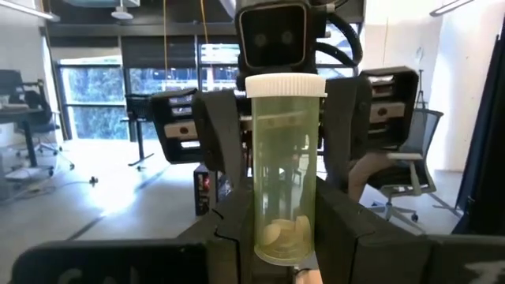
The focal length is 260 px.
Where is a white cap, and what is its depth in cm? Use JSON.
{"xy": [276, 84], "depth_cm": 8.1}
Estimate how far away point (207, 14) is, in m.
4.242
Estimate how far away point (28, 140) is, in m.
3.636
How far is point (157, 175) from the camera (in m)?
3.730
